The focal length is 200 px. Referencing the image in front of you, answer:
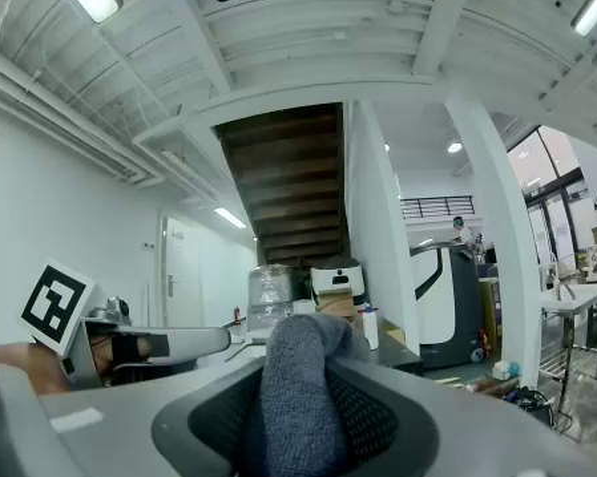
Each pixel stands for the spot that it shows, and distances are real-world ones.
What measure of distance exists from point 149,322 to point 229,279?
2.423 m

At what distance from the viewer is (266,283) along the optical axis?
6.913 ft

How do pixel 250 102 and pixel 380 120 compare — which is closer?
pixel 250 102

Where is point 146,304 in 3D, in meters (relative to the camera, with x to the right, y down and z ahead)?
(-1.926, 0.806, 2.104)

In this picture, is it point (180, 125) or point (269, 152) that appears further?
point (269, 152)

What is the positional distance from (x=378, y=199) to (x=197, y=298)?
319.4 cm

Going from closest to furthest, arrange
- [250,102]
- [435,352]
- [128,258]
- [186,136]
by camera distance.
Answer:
1. [435,352]
2. [250,102]
3. [186,136]
4. [128,258]

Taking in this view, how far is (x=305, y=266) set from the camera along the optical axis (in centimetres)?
315.2

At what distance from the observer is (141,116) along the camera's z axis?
154.1 centimetres

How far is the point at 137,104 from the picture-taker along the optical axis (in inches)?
55.48

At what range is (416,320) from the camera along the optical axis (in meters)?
1.139

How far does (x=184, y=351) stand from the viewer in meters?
0.139

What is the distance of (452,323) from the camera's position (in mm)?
1268

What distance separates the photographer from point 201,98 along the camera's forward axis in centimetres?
151.6

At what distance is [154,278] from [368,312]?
2771 mm

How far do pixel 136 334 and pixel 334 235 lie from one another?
291.8cm

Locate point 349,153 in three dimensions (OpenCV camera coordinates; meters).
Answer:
(0.623, -1.068, 2.390)

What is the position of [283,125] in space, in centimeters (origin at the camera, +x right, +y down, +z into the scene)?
(-14.5, -112.3, 187.3)

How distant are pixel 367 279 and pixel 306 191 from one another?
1259 mm

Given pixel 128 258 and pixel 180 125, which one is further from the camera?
pixel 128 258

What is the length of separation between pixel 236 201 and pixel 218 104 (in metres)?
2.366

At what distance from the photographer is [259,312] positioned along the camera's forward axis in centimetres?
202.8

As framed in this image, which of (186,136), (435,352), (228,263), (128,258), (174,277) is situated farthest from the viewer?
(228,263)
